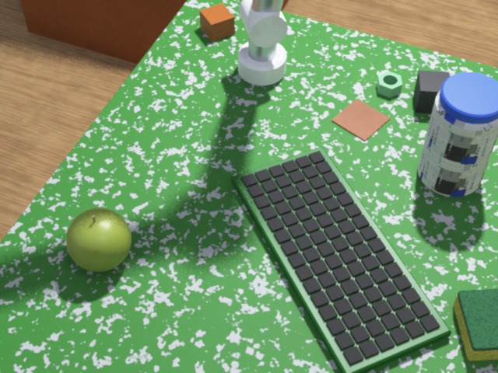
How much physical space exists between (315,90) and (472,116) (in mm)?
287

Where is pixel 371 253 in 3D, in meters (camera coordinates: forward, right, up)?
(0.904, 0.143, -0.078)

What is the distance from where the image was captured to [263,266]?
0.91 m

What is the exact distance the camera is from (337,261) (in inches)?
35.22

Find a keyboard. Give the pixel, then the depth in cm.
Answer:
(338,263), 89.3 cm

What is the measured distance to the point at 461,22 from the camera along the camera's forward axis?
91.86 inches

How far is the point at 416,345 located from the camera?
83.0cm

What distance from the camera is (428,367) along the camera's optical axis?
32.61 inches

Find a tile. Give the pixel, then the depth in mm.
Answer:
[360,120], 1063 mm

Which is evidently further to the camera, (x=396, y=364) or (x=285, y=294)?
(x=285, y=294)

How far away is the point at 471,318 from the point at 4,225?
1.29 m

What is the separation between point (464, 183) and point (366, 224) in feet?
0.45

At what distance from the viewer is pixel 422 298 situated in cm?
86.6

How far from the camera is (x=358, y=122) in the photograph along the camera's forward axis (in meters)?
1.06

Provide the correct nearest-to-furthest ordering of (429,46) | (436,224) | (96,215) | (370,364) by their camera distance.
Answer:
(370,364)
(96,215)
(436,224)
(429,46)

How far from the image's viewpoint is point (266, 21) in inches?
40.30

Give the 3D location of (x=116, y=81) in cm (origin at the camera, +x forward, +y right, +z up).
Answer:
(215.9, -36.9, 29.3)

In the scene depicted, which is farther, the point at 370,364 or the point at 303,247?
the point at 303,247

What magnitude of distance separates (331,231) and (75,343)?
0.32 m
